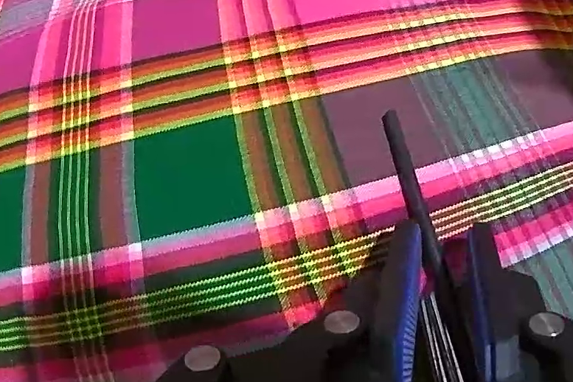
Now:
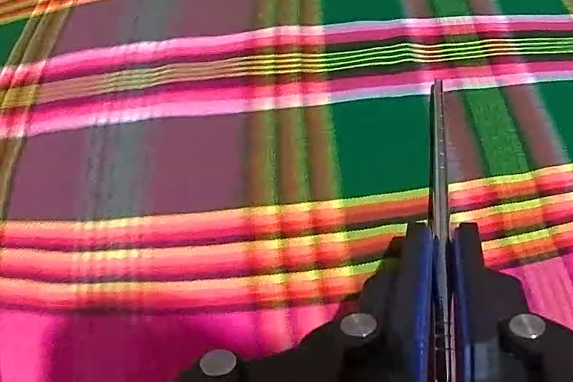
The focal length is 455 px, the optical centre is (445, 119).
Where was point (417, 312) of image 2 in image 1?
on the gripper
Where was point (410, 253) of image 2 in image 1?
on the gripper
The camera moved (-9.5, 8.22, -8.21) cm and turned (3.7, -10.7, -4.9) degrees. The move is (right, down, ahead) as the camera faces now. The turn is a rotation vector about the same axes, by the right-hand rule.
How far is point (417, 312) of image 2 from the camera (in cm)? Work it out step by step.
Match in image 1: it moves with the camera, so can't triangulate
Depth by eye ≈ 8.4 cm
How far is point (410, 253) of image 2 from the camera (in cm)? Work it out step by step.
Match in image 1: it moves with the camera, so can't triangulate
Depth by eye ≈ 10.5 cm
